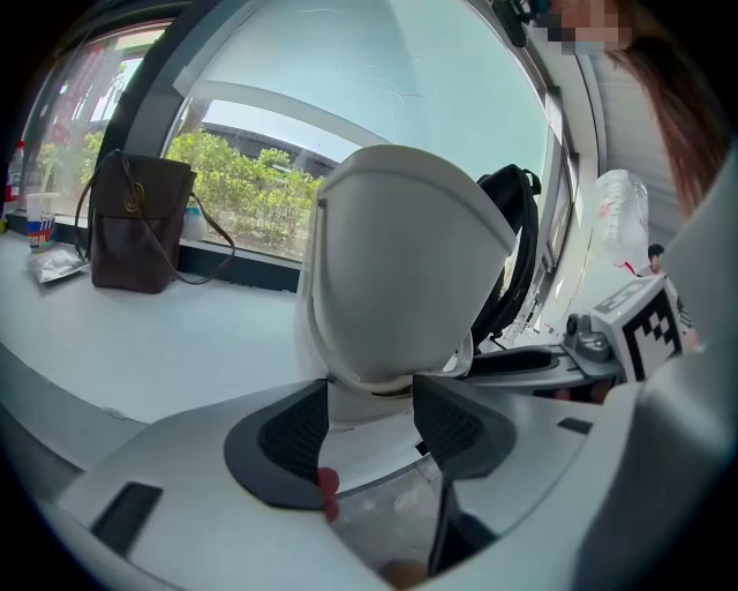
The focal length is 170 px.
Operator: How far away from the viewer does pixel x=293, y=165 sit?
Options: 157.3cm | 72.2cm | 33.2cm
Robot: 33.2cm
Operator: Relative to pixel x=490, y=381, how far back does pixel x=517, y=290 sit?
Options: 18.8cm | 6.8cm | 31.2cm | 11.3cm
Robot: 18.8cm
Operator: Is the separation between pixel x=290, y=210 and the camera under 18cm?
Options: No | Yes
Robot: No
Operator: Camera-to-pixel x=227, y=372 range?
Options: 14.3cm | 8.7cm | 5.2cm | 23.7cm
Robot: 14.3cm
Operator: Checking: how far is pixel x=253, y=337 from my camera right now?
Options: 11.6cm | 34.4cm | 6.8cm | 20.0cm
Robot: 20.0cm
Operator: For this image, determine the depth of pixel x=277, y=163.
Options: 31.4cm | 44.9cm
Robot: 31.4cm
